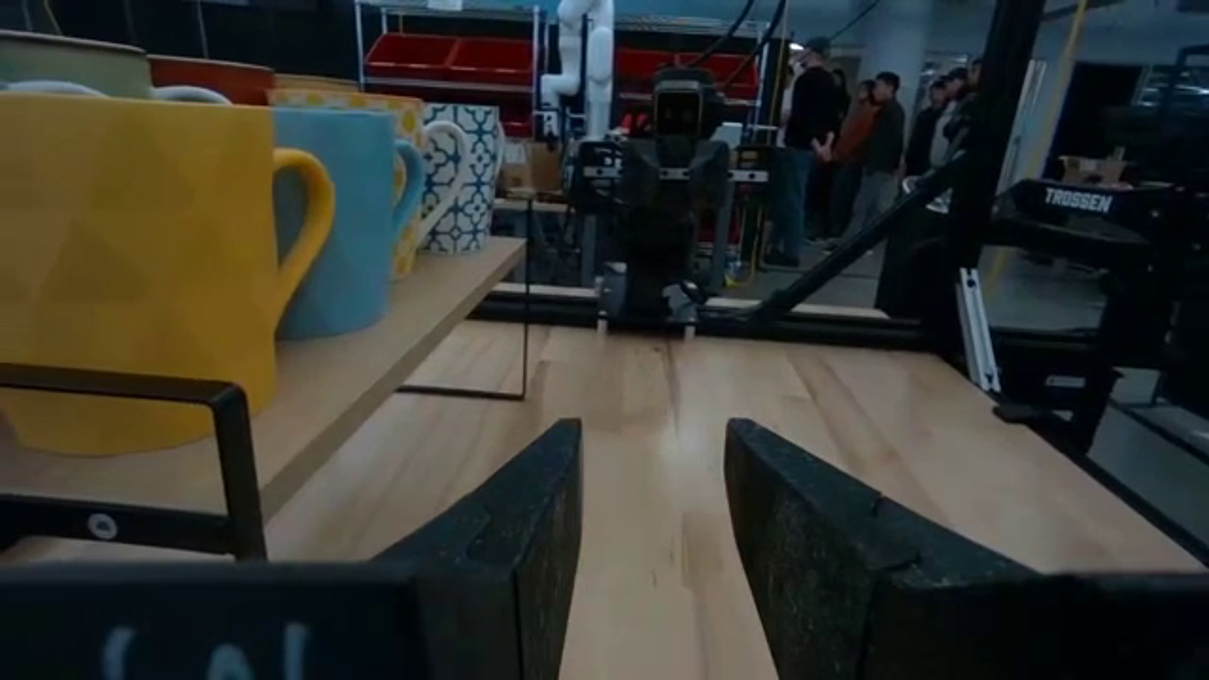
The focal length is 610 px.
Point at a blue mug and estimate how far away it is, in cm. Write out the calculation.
Position in the image: (337, 305)
Edges: (348, 113), (352, 330)
Span in the image = sqrt((352 - 348)^2 + (330 - 113)^2) = 217 px
True span: about 9.5 cm
Depth = focal length * true span / span in the image = 610 * 9.5 / 217 = 26.7 cm
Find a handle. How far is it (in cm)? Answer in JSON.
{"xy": [291, 159], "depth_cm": 22.3}
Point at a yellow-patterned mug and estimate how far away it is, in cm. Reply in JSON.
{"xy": [412, 131], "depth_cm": 34.7}
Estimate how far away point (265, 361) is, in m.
0.205
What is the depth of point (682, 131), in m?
0.585
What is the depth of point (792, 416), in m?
0.561
